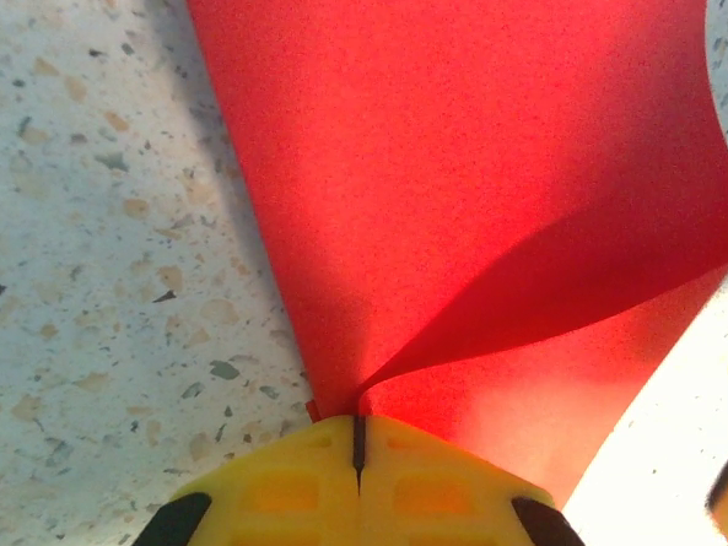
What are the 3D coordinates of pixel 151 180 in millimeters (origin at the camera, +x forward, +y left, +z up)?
(66, 30, 13)

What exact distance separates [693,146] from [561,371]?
5.8 cm

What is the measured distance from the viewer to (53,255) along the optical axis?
0.208 ft

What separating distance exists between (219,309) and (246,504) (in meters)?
0.03

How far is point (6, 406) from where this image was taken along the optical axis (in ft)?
0.22

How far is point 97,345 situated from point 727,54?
5.35 inches

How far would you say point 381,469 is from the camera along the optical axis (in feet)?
0.23

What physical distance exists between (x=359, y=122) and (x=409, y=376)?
0.159 ft

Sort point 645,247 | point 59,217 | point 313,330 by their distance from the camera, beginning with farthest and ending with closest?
point 645,247, point 313,330, point 59,217

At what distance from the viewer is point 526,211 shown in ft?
0.31

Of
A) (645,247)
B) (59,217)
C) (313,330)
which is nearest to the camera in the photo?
(59,217)

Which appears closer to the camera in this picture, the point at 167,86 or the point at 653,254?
the point at 167,86

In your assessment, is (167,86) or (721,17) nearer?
(167,86)

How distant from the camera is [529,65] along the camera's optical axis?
84mm

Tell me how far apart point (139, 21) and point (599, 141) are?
0.08 metres

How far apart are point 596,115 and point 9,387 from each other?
110mm

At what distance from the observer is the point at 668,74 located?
9.7 cm

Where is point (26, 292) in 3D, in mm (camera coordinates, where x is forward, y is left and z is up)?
(63, 46, -3)

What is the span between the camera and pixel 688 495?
162 mm

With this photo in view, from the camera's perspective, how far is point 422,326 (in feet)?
0.30

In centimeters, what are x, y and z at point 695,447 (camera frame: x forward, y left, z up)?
(15.4, -10.6, -5.6)

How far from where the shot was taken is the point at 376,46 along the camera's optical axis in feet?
0.24

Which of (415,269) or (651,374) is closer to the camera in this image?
(415,269)
